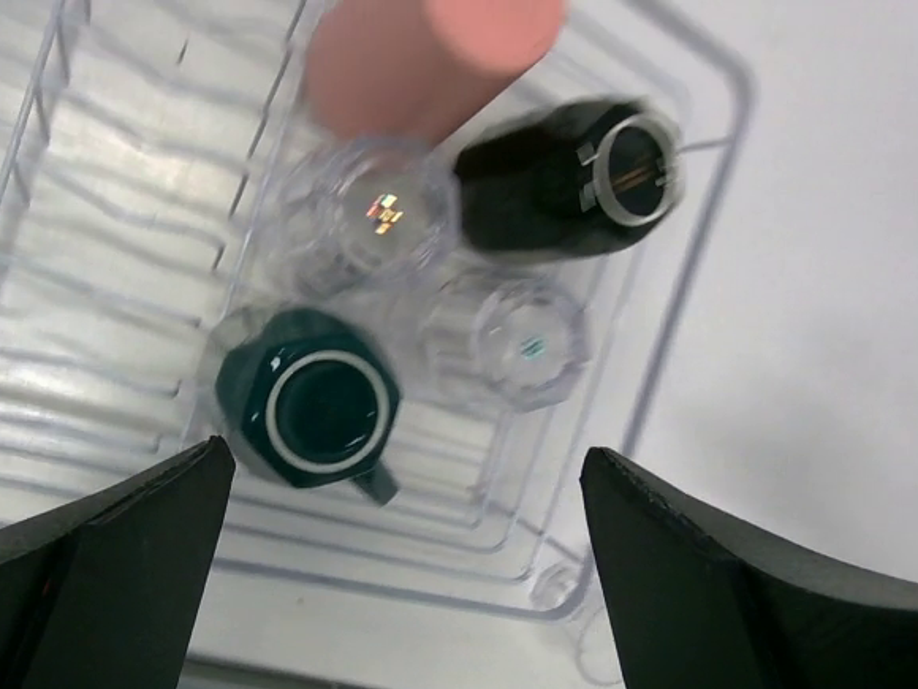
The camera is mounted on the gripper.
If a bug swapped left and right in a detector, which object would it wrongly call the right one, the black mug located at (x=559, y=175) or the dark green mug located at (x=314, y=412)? the dark green mug
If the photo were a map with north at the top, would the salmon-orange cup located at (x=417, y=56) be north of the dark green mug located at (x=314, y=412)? yes
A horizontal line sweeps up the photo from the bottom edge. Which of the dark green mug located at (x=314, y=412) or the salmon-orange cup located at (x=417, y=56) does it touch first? the dark green mug
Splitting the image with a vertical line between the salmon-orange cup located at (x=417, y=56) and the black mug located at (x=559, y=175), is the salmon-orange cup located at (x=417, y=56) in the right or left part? left
